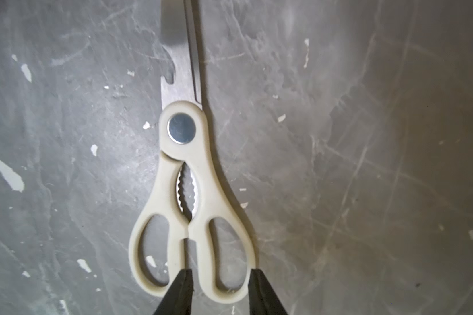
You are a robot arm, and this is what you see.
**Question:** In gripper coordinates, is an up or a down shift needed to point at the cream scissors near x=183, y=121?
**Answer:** You'd move up.

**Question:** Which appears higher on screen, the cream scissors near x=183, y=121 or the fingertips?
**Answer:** The cream scissors near x=183, y=121 is higher in the camera image.

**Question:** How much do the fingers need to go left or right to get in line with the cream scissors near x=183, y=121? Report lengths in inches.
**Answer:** Should be 0.8 in to the left.

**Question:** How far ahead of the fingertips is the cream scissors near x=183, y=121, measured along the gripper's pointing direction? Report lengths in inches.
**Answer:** 1.9 in in the pointing direction.

